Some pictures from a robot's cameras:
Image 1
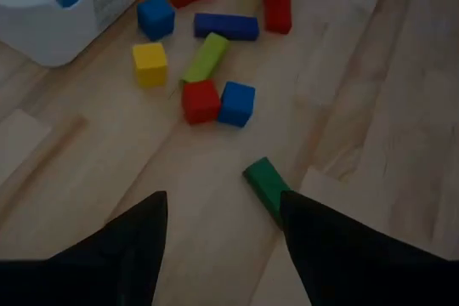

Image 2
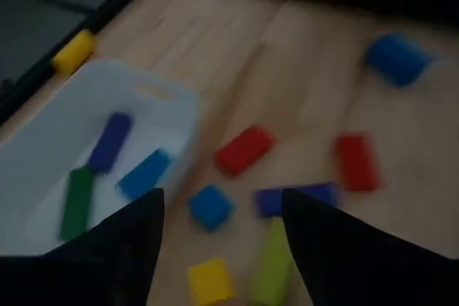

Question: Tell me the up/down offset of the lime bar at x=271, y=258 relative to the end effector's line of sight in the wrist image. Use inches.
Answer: Down: 4.2 inches

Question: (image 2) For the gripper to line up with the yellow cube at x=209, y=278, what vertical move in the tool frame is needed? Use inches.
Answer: Down: 4.3 inches

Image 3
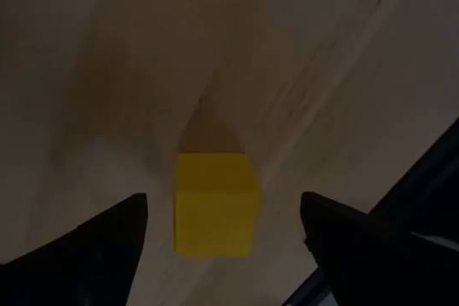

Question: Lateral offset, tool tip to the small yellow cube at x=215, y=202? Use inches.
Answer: Left: 0.2 inches

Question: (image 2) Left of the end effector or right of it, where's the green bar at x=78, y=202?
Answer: Left

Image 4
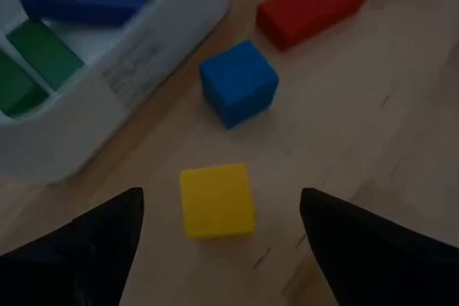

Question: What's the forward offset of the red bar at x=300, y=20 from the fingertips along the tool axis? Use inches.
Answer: 3.3 inches

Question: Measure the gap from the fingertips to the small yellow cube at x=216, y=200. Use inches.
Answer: 0.3 inches

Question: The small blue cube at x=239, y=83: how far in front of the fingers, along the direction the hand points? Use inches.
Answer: 1.7 inches

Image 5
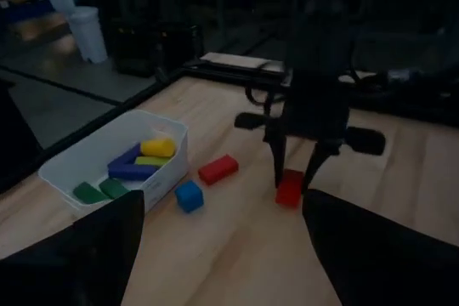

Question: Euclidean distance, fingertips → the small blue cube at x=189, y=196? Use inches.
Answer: 11.0 inches

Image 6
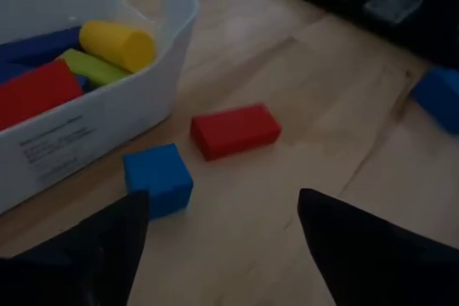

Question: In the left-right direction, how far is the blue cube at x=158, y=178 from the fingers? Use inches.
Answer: Left: 1.3 inches

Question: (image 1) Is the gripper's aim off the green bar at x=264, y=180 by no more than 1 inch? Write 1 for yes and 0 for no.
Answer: 0

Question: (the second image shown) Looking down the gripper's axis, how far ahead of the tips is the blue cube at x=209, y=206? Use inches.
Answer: 4.7 inches

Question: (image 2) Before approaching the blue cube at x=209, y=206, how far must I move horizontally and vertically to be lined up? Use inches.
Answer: Left: 0.1 inches and down: 2.9 inches

